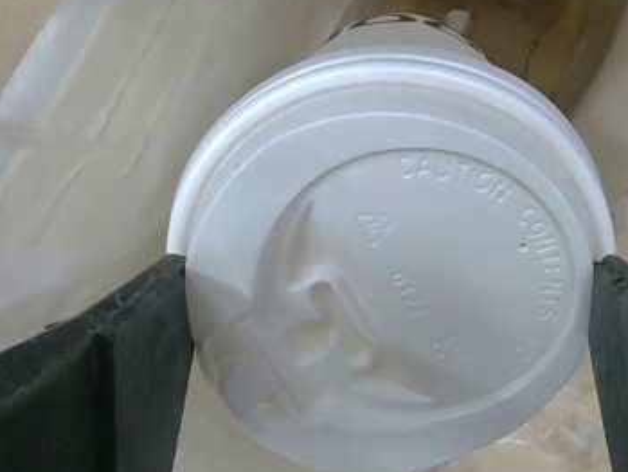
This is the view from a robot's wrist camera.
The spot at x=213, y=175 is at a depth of 141 mm.
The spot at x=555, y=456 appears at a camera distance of 450 mm.
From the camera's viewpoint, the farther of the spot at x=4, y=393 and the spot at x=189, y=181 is the spot at x=189, y=181.
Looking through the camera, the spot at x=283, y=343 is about 152 mm away.
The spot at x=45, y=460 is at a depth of 88 mm.
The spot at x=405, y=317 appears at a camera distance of 150 mm.
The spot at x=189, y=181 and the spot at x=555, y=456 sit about 374 mm from each other.
